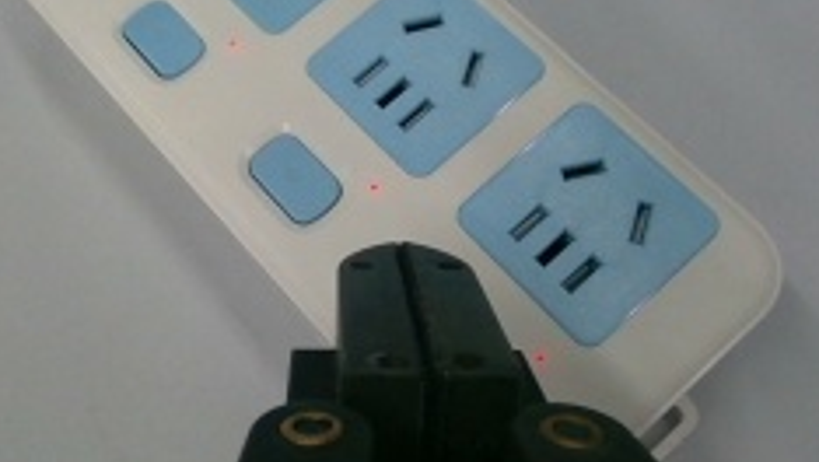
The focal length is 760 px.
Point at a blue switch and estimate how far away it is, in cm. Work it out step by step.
Position in the image: (159, 33)
Edge pixels: (143, 59), (183, 19)
Size in pixels = √((183 - 143)² + (59 - 19)²) = 57 px
True size ≈ 1.1 cm
Depth = focal length · true size / size in pixels = 760 · 1.1 / 57 = 14.7 cm
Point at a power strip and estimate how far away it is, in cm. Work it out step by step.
Position in the image: (365, 110)
Edge pixels: (266, 271), (502, 3)
Size in pixels = √((502 - 266)² + (271 - 3)²) = 357 px
True size ≈ 7.0 cm
Depth = focal length · true size / size in pixels = 760 · 7.0 / 357 = 14.9 cm
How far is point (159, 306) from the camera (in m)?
0.17
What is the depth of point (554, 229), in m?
0.14
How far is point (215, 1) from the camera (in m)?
0.16
